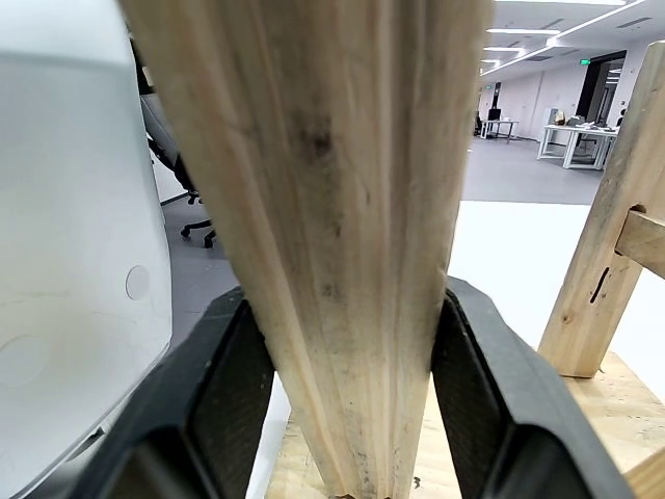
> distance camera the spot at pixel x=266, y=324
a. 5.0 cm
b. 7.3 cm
b
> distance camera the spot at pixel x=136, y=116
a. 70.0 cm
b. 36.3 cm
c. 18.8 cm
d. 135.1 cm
c
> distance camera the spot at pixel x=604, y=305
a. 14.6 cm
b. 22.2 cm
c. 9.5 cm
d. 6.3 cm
b
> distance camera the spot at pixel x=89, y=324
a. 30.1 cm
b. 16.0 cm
b
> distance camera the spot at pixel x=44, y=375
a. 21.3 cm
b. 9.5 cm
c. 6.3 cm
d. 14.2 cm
d
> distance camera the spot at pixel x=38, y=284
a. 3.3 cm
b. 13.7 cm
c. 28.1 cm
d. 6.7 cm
b
